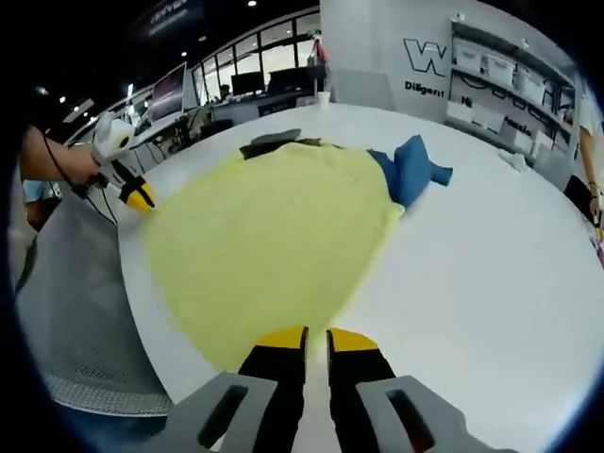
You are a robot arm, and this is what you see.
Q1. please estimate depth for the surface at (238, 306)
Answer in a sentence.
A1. The distance from the camera to the surface at (238, 306) comes out to 0.161 metres.

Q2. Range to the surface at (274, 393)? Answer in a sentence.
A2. The surface at (274, 393) sits 0.051 metres from the camera.

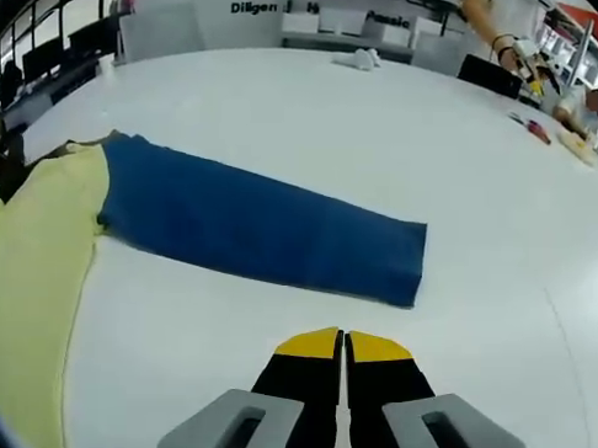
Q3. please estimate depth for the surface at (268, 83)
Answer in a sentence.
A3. The distance from the camera to the surface at (268, 83) comes out to 0.480 metres.

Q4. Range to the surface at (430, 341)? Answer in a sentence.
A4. The surface at (430, 341) sits 0.149 metres from the camera.

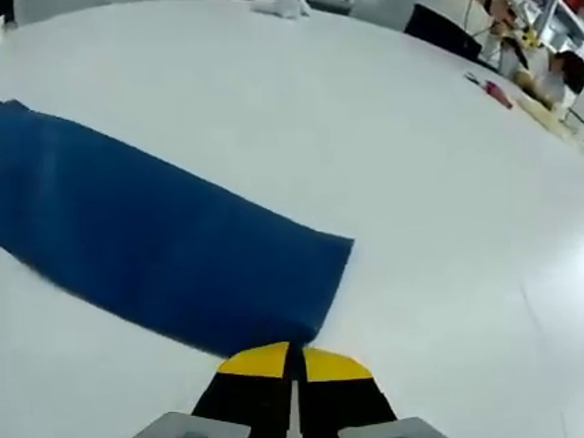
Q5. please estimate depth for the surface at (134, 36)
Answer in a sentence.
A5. The distance from the camera to the surface at (134, 36) comes out to 0.366 metres.

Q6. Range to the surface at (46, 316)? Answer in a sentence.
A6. The surface at (46, 316) sits 0.102 metres from the camera.

